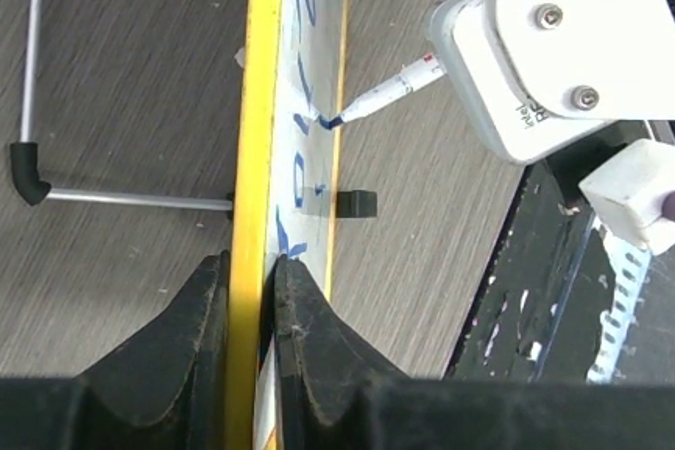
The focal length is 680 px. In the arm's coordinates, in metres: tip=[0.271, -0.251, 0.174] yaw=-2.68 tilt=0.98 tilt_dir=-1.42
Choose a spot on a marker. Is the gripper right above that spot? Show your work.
Marker: at (374, 101)
Going straight down, the gripper lands at: (98, 243)
Error right in the image ≈ 0.090 m
Error up in the image ≈ 0.057 m
Image right, in the arm's axes = (cos(yaw), sin(yaw)) = (cos(-2.68), sin(-2.68)) = (-0.895, -0.445)
Image up, in the arm's axes = (-sin(yaw), cos(yaw)) = (0.445, -0.895)
Move = error right × image right + error up × image up = 0.090 × (-0.895, -0.445) + 0.057 × (0.445, -0.895) = (-0.055, -0.091) m
Target = tip + move = (0.271, -0.251) + (-0.055, -0.091) = (0.216, -0.342) m
Length of the move = √((-0.055)² + (-0.091)²) = 0.106 m
Lined up (within 0.02 m)? 0.106 ≥ 0.02, so no
